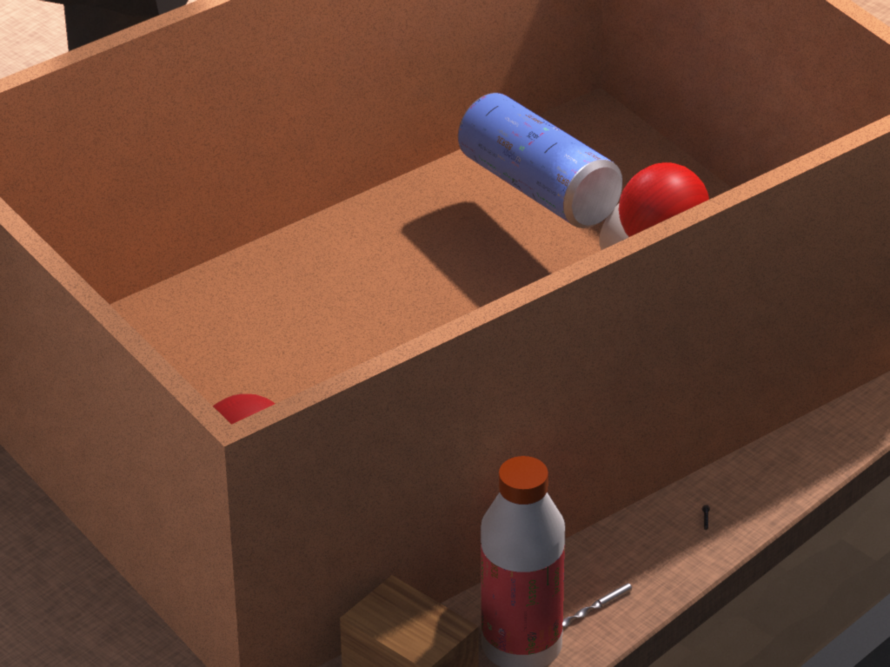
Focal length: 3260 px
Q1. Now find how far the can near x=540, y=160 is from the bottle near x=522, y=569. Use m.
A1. 0.41

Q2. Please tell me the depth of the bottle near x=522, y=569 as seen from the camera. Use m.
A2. 2.01

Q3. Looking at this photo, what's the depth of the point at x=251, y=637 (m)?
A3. 2.02

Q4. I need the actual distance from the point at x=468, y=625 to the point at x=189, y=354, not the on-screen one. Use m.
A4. 0.38

